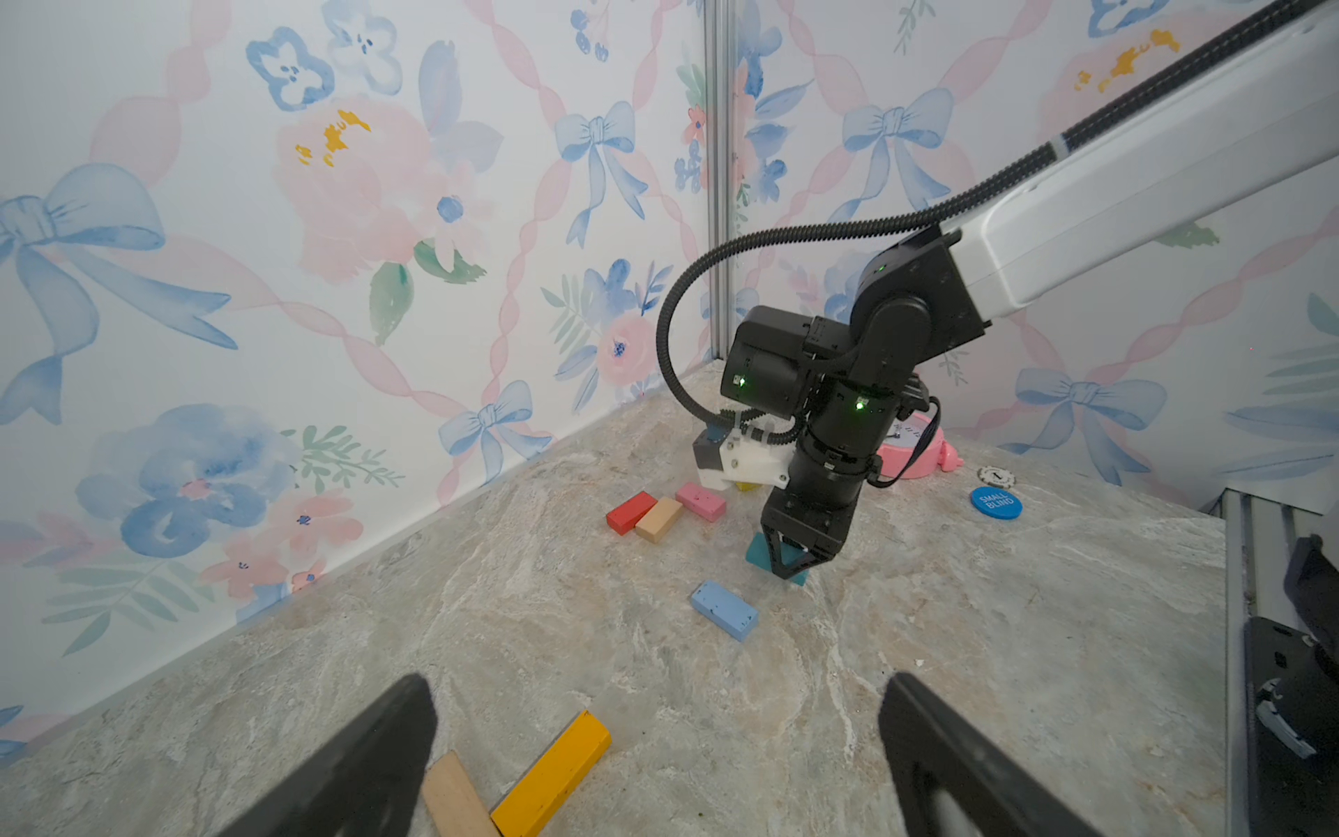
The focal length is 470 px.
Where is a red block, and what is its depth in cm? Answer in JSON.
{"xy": [632, 511], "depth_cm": 56.9}
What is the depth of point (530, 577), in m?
0.517
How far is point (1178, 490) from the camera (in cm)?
57.6
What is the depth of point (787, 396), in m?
0.338
